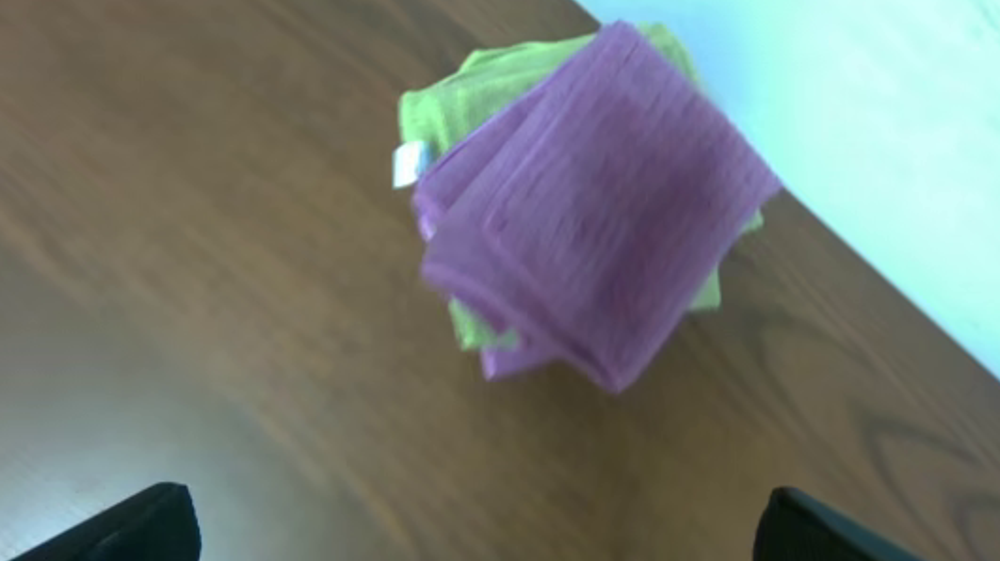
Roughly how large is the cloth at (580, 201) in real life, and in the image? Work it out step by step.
Real span ≈ 12.8 cm
Edge pixels: (492, 119), (689, 301)
Span in pixels = sqrt((689 - 492)^2 + (301 - 119)^2) = 268 px
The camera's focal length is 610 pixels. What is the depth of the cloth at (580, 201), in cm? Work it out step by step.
Distance = focal length * real span / span in pixels = 610 * 12.8 / 268 = 29.1 cm
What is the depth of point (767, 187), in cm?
29.9
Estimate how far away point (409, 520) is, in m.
0.34
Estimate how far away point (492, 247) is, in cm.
26.0
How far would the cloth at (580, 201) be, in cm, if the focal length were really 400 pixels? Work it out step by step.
Distance = focal length * real span / span in pixels = 400 * 12.8 / 268 = 19.1 cm
